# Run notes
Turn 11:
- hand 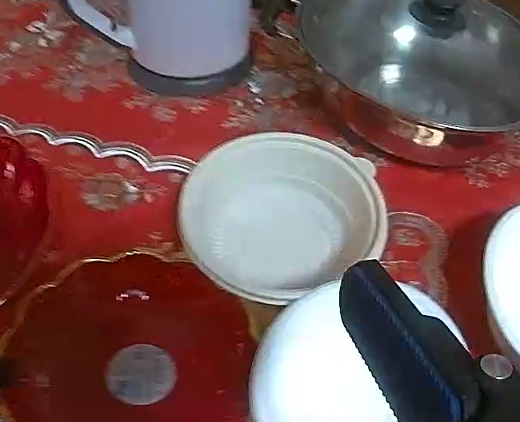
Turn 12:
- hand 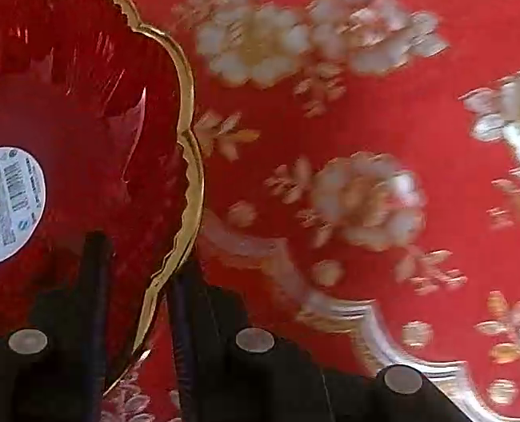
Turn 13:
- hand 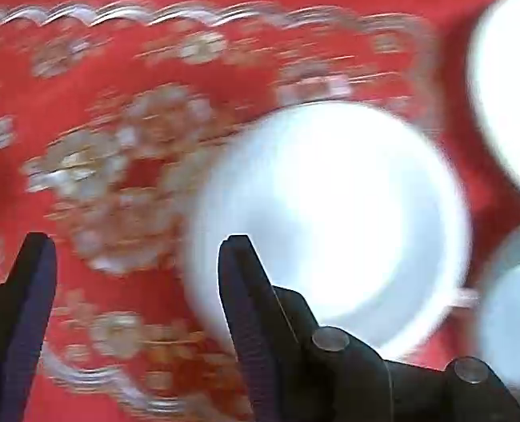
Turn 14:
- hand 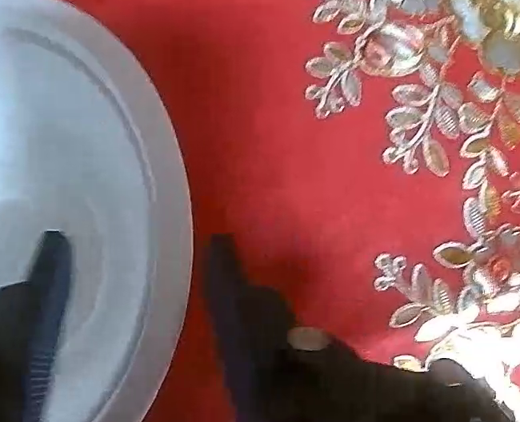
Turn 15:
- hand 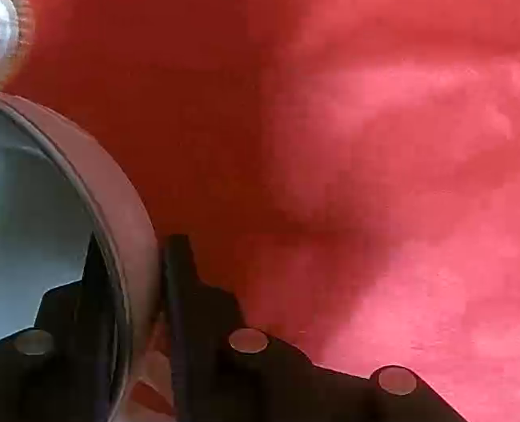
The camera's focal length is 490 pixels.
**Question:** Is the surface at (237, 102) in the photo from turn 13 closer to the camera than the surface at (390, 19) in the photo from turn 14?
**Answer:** No.

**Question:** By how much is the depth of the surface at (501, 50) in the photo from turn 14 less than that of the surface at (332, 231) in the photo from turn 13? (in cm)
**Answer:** 10.8 cm.

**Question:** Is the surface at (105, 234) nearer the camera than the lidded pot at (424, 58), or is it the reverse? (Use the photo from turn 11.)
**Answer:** The surface at (105, 234).

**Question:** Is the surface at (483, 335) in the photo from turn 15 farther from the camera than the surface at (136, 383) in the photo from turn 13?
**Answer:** No.

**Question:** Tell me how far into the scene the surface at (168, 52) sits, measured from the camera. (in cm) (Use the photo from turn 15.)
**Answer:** Approximately 15.8 cm.

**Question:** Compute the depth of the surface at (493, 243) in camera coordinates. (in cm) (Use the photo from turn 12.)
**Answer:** Approximately 20.9 cm.

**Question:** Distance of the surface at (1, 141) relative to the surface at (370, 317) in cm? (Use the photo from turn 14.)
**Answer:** Approximately 13.5 cm.

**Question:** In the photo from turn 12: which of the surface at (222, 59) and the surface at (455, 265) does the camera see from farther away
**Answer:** The surface at (222, 59).

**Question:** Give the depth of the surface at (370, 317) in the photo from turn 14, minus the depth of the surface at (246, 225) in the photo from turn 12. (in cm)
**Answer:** -7.6 cm.

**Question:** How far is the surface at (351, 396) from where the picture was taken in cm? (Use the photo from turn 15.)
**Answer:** Approximately 8.2 cm.

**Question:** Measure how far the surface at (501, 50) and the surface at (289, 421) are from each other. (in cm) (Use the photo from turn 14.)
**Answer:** Approximately 15.0 cm.

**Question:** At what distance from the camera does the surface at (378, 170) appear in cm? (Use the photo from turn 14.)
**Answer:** Approximately 15.9 cm.

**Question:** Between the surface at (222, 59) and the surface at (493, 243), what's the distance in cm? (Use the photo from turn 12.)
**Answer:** Approximately 16.7 cm.

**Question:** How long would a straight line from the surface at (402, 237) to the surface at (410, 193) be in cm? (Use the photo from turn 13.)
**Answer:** Approximately 2.4 cm.

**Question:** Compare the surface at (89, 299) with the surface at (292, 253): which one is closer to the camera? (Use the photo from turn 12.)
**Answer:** The surface at (89, 299).

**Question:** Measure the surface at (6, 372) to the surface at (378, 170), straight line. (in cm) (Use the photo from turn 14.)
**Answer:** Approximately 12.5 cm.

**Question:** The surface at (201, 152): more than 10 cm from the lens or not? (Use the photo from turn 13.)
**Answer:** Yes.

